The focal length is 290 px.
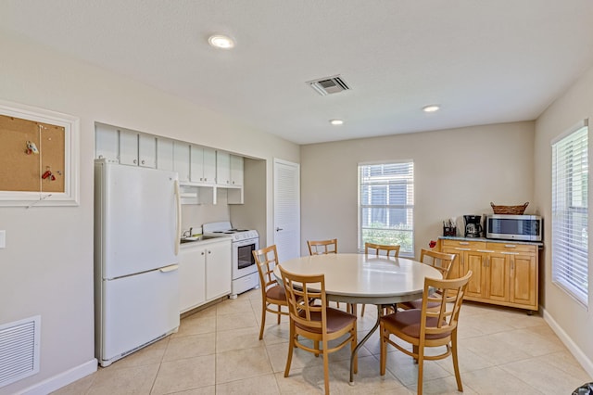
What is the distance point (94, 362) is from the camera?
2.33 metres

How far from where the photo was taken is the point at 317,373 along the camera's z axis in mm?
2326

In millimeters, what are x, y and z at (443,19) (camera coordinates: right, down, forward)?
(875, -1063, 1730)

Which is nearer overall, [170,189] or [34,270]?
[34,270]

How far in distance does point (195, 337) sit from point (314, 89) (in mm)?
2744

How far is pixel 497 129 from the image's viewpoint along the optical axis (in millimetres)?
4027

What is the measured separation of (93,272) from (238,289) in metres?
2.09

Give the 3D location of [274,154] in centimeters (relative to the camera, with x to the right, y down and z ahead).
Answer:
(-36, -70, 473)

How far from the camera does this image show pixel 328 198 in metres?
5.24

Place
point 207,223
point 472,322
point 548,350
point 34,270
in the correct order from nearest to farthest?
point 34,270
point 548,350
point 472,322
point 207,223

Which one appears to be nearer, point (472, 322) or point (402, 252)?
point (472, 322)

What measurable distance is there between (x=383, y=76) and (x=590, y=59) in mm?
1510

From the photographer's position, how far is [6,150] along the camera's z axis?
6.19ft

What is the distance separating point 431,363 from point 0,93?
3.73 m

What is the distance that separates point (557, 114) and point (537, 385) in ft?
8.57

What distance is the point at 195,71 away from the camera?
245 cm

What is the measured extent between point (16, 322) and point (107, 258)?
0.65 meters

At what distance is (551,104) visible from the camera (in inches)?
125

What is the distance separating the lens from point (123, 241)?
8.25 ft

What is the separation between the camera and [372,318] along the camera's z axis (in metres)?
3.38

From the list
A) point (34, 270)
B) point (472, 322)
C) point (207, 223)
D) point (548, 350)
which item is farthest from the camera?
point (207, 223)

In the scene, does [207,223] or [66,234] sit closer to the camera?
[66,234]

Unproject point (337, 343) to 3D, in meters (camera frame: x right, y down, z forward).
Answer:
(0.40, 1.42, 2.82)
